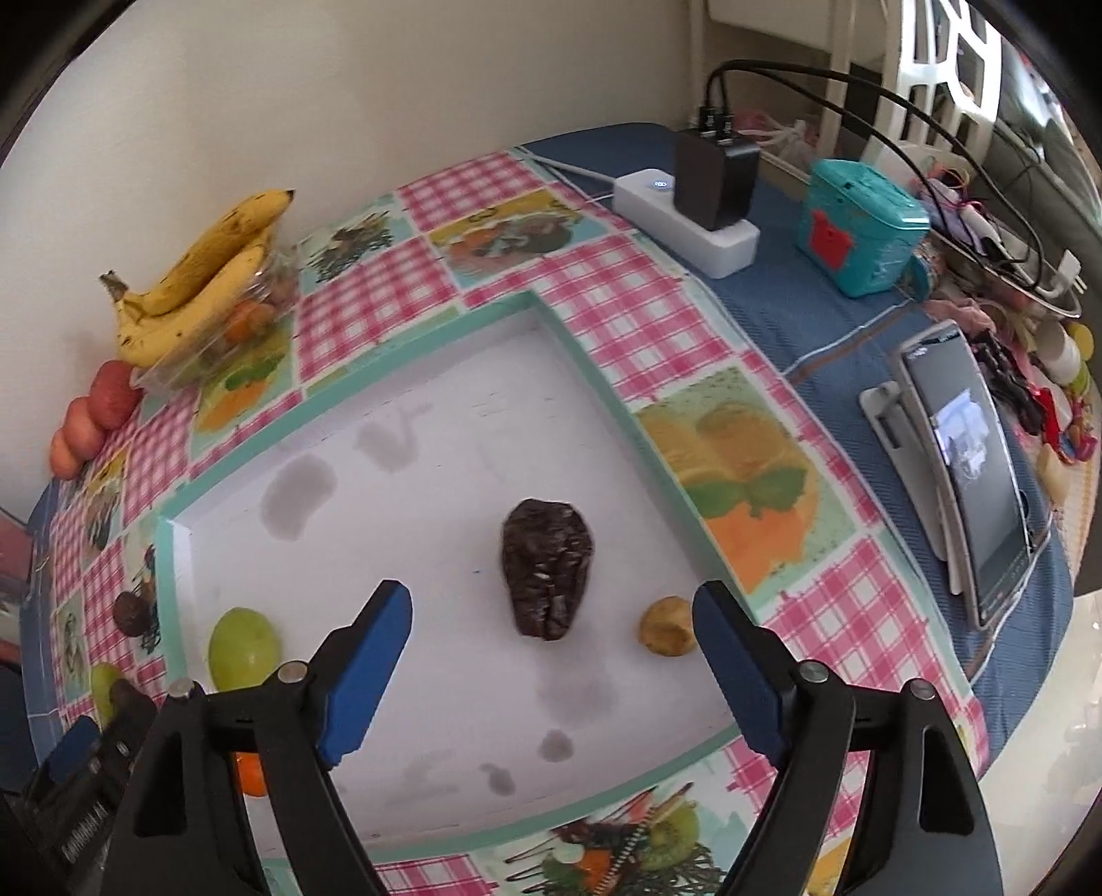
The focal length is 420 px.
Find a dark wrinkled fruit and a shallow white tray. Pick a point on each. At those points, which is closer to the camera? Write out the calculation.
Dark wrinkled fruit: pixel (547, 576), depth ≈ 15.2 cm
Shallow white tray: pixel (425, 386), depth ≈ 22.7 cm
Compare the depths: 15.2 < 22.7
Answer: dark wrinkled fruit
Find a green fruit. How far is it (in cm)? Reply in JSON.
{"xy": [243, 647], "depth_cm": 14.7}
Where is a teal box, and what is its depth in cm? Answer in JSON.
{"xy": [861, 227], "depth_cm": 17.9}
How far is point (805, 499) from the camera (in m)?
0.177
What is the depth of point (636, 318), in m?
0.230
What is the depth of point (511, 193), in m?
0.315
